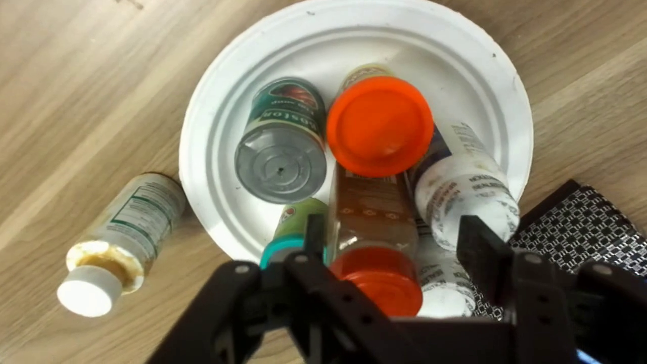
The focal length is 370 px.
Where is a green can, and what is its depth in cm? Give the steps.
Location: (279, 157)
Edge pixels: (240, 140), (324, 140)
Apparent span = 324 - 240 = 84 px
True span ≈ 3.9 cm
Distance = focal length * true span / apparent span = 370 * 3.9 / 84 = 17.2 cm
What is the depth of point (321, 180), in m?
0.182
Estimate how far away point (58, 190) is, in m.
0.268
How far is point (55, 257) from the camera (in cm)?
30.4
